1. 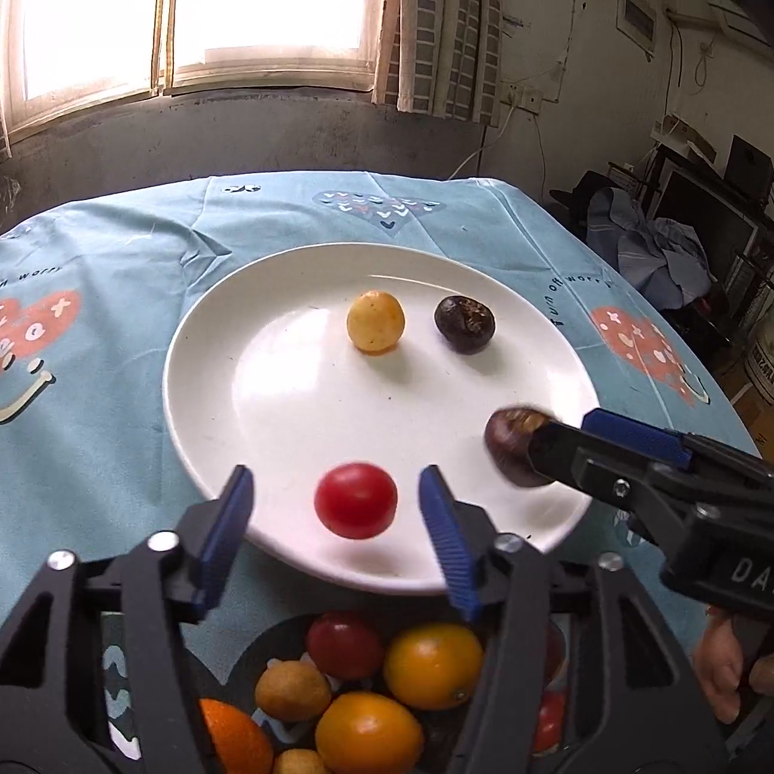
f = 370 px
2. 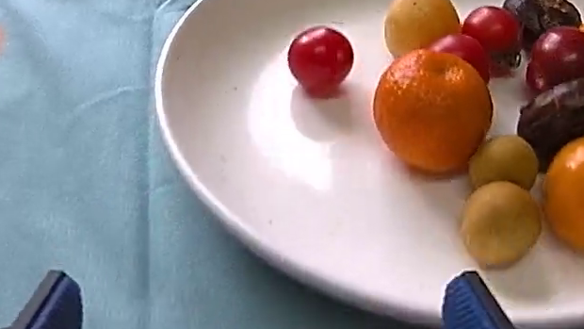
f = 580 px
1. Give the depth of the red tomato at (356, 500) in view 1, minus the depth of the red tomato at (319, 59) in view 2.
-4.9 inches
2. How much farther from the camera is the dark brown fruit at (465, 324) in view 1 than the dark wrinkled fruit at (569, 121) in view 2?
1.7 inches
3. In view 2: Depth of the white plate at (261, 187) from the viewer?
8.3 inches
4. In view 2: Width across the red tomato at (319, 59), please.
1.1 inches
